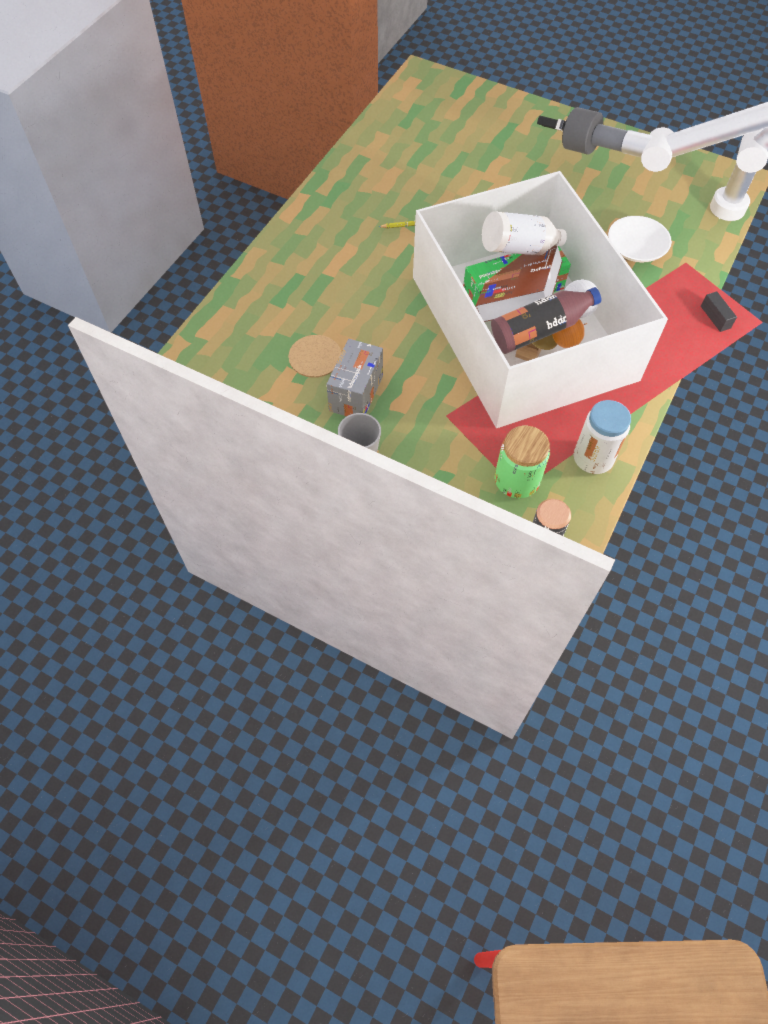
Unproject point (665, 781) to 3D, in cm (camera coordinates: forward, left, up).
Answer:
(192.3, -65.6, -62.8)

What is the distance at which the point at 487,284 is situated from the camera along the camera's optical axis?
1568mm

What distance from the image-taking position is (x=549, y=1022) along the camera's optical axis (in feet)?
4.265

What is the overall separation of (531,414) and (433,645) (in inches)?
20.70

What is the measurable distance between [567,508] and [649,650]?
960mm

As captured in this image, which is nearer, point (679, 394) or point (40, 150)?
point (40, 150)

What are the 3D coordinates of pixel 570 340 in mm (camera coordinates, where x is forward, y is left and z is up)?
(1493, -338, 310)

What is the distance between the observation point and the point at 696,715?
199.8 centimetres

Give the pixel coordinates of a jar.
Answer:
(602, 436)

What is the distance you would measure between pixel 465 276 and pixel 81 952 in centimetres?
161.4

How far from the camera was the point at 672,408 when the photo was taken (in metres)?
2.437

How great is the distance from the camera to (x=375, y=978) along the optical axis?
172.9 centimetres

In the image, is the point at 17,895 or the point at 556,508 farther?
the point at 17,895

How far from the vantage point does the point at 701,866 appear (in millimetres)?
1835

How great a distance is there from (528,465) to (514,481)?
0.053 m

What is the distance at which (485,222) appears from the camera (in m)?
1.525

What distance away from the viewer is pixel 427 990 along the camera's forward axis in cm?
171.9

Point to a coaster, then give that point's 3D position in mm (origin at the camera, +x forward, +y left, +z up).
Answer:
[314,356], at (1579, 133, 298)

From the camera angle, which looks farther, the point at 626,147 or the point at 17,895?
the point at 17,895
